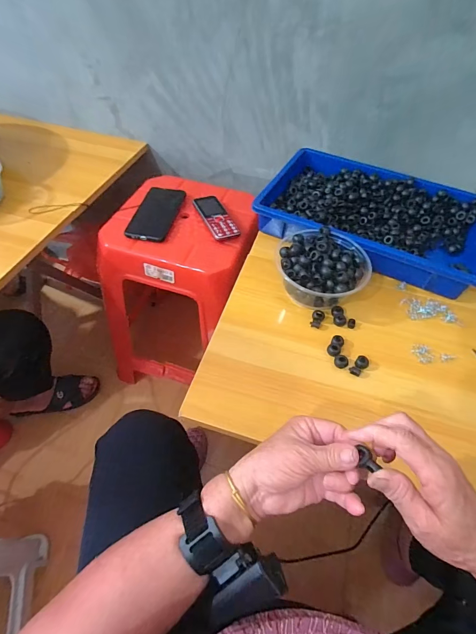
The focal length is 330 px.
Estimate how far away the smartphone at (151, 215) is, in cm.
65.7
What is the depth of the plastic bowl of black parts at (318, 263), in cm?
49.3
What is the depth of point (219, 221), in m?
0.643
